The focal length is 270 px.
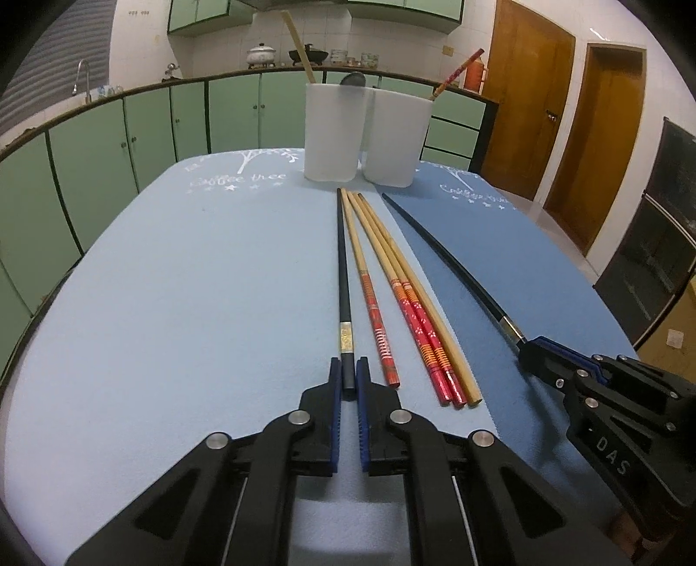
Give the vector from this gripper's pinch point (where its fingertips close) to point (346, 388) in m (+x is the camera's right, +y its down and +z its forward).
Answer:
(-0.001, 0.008, -0.011)

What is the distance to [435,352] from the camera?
0.461ft

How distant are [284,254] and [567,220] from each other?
2881mm

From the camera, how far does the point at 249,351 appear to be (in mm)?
132

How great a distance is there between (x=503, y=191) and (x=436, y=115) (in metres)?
1.19

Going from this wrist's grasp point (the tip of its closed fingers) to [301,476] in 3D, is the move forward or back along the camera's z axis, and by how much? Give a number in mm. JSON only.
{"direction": "back", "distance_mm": 40}

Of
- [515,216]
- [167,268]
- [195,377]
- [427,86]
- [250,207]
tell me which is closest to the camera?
[195,377]

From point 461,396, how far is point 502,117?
2.67m

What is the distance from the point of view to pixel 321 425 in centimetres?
7.5

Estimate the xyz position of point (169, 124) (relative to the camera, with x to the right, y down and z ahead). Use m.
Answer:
(-1.163, -1.118, 1.171)

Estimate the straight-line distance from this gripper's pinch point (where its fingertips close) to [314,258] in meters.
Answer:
0.09

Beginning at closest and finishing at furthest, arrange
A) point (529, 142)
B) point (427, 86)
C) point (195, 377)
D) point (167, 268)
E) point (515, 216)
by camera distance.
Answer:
point (195, 377) < point (167, 268) < point (515, 216) < point (427, 86) < point (529, 142)

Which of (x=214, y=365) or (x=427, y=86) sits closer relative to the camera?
(x=214, y=365)

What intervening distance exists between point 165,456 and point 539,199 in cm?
314.4

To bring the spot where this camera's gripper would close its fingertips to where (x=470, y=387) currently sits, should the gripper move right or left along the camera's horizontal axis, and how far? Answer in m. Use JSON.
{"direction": "right", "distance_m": 0.063}

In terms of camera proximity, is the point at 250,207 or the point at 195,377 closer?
the point at 195,377

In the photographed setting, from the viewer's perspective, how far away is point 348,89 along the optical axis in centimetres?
22.0

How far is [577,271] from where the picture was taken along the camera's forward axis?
0.816 feet

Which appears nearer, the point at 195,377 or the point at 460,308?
the point at 195,377

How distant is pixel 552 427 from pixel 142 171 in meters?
1.82

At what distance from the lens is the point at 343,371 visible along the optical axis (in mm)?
127

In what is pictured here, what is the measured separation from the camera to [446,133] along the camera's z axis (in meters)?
1.51

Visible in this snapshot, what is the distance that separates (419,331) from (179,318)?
0.476 feet

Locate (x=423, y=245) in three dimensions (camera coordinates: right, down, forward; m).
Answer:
(0.066, -0.044, 0.224)

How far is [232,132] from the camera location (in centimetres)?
164.9

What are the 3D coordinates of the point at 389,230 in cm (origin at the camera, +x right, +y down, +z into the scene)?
(3.7, -5.9, 23.5)

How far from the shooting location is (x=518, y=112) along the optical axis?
1.64 meters
